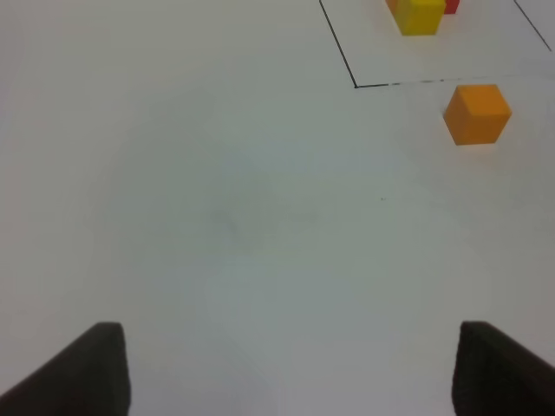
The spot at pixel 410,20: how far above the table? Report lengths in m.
0.018 metres

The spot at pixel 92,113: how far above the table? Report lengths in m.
0.000 metres

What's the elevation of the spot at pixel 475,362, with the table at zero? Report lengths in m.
0.248 metres

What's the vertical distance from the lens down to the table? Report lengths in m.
0.354 metres

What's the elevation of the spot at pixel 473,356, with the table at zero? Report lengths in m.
0.247 metres

